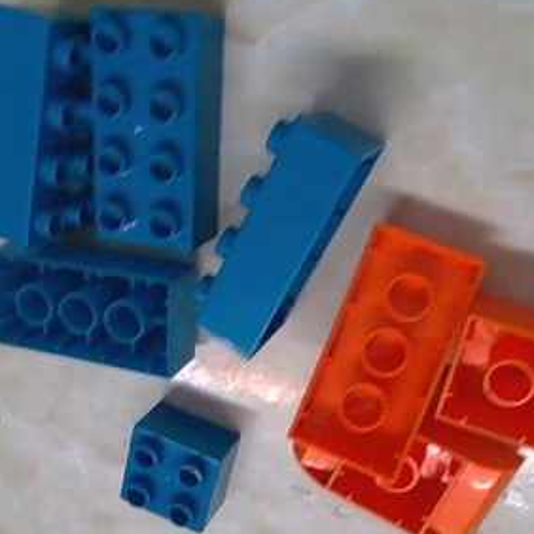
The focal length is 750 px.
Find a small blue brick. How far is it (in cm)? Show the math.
Pixel: (180, 455)
Endpoints: (157, 513), (199, 416)
Apparent span = sqrt((199 - 157)**2 + (513 - 416)**2) = 106 px
True span ~ 3.6 cm
Depth = focal length * true span / apparent span = 750 * 3.6 / 106 = 25.5 cm
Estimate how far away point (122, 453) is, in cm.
27.4
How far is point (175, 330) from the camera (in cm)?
22.5
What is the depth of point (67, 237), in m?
0.25
